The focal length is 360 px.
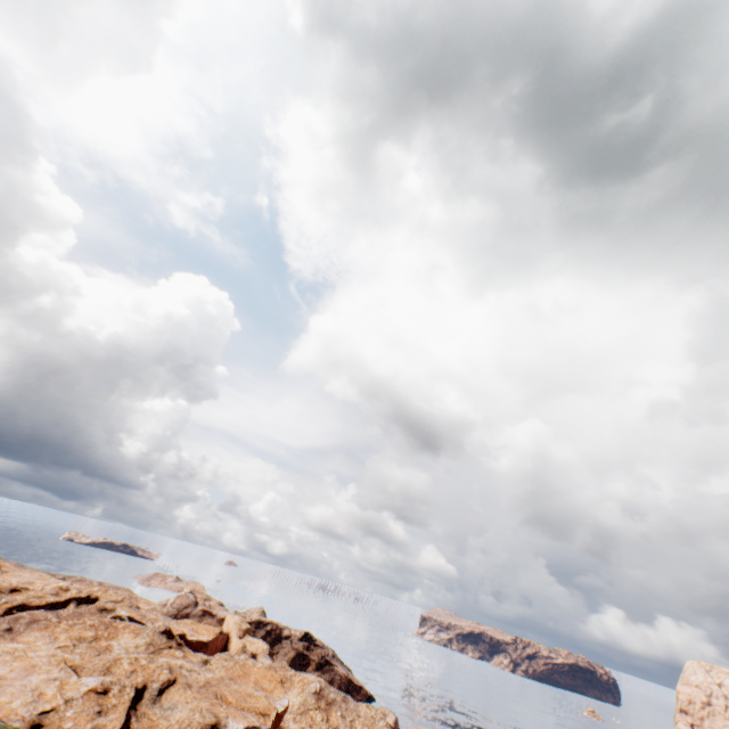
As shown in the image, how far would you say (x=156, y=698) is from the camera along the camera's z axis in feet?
119

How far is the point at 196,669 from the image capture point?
46125 mm

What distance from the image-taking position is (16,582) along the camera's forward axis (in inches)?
2436

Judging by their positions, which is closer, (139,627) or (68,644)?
(68,644)

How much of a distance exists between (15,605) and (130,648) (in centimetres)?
2141

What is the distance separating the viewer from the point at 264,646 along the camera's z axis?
77.0 meters

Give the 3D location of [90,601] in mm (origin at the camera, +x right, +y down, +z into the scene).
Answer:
(-49462, 42881, 65812)

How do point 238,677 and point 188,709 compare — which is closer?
point 188,709

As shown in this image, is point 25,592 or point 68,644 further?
point 25,592

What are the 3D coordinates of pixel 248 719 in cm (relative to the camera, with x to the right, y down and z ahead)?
(-1149, 3526, 3622)

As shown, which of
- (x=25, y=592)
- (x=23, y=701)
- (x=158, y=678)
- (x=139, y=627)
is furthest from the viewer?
(x=25, y=592)

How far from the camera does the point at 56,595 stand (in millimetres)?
62250

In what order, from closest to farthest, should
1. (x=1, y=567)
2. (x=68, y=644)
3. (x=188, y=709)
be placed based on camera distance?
(x=188, y=709), (x=68, y=644), (x=1, y=567)

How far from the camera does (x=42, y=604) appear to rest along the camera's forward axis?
2277 inches

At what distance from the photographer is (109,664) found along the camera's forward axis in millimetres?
37844

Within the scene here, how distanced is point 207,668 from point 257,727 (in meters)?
16.3

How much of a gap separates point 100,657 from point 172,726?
1797 centimetres

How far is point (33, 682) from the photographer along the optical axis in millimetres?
32438

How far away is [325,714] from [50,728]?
42199 mm

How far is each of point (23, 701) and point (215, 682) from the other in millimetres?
20414

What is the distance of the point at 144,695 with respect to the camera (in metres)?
36.3

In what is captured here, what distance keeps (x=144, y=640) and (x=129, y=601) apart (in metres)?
23.5

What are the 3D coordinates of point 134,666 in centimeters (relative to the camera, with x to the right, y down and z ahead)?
(-2411, 3176, 3828)
